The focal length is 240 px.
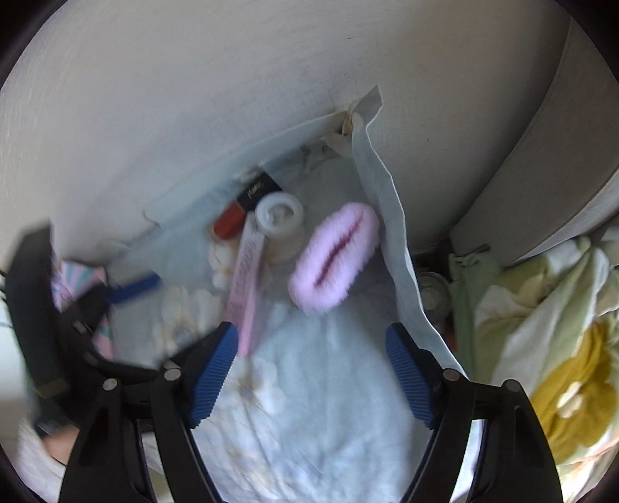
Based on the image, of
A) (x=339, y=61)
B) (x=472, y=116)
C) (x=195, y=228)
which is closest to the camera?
(x=339, y=61)

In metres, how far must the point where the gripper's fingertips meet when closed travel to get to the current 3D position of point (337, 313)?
0.041

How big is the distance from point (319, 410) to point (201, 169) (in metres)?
0.224

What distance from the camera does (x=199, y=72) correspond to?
3.76 inches

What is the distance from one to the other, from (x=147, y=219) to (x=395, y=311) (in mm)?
278

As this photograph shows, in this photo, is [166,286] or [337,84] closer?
[337,84]

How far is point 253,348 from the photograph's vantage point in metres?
0.178

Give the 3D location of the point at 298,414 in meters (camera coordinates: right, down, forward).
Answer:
(-0.007, 0.120, 0.158)

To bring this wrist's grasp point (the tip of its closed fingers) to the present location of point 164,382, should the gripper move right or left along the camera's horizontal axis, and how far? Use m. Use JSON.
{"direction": "left", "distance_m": 0.051}

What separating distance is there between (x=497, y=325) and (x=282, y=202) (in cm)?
32.8

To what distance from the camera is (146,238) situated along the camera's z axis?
0.254 metres

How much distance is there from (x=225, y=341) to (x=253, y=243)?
101 mm

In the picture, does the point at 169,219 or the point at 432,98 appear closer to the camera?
the point at 432,98

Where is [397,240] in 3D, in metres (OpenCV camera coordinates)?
(0.047, -0.011, 0.116)

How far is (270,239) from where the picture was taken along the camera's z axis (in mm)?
189

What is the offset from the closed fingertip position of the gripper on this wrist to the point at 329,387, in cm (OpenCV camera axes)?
(1.5, 5.6, 2.6)

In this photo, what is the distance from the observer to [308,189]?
188 millimetres

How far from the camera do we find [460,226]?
0.401m

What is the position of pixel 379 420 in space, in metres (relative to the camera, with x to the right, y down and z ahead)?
(0.053, 0.116, 0.139)

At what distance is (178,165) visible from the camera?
173 mm

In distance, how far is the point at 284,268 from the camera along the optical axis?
183mm

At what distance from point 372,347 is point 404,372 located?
73mm

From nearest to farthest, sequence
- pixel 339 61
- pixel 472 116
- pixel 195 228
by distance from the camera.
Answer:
pixel 339 61, pixel 472 116, pixel 195 228

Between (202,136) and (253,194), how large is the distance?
0.065m

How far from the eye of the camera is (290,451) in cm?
15.3

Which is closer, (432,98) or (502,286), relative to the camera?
(432,98)

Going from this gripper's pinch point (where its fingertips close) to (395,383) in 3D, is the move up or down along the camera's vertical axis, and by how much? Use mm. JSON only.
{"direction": "down", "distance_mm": 48}
